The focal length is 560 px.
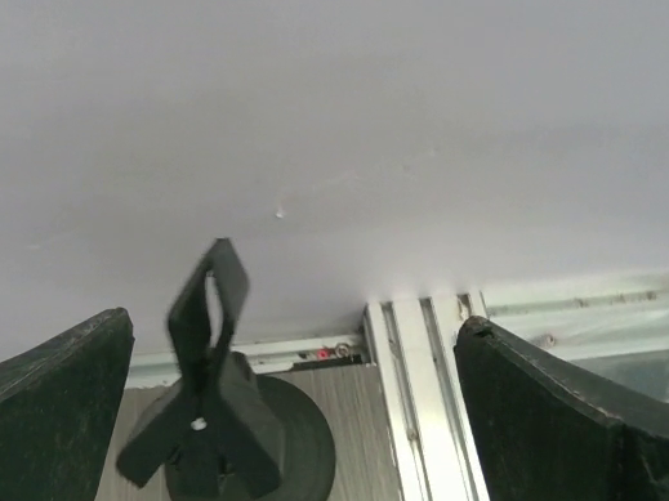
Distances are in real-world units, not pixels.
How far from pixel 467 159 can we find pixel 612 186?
0.339ft

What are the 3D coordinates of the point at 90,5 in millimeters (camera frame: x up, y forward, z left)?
(80, 177, 79)

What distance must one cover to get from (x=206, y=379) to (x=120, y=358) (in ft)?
0.096

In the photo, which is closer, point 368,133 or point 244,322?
point 368,133

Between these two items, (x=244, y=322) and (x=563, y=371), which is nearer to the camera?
(x=563, y=371)

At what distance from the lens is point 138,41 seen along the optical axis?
0.192 meters

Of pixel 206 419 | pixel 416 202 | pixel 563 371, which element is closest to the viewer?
pixel 563 371

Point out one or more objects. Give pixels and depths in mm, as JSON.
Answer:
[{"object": "empty stand", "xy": [217, 442], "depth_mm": 163}]

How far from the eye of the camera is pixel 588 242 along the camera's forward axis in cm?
38.4

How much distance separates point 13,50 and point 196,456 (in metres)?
0.150

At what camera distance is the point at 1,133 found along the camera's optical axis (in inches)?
8.54

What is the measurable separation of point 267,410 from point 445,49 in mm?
150

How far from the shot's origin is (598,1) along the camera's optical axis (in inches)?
8.28

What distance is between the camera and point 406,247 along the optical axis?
13.90 inches

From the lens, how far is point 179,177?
0.850 feet

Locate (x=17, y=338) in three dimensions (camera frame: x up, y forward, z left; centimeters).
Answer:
(-6.1, 37.2, 22.1)

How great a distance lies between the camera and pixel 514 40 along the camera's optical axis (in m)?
0.220

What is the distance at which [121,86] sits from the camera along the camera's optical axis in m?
0.208
